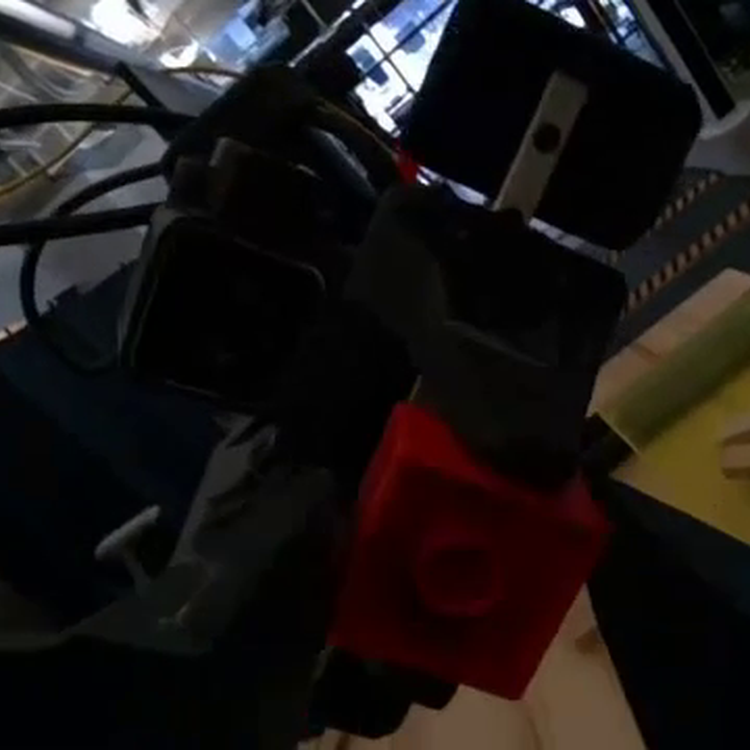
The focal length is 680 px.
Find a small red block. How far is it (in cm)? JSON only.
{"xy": [478, 548], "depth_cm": 8.9}
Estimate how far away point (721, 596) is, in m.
0.07
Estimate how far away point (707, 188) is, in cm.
296.4
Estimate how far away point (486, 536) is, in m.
0.09
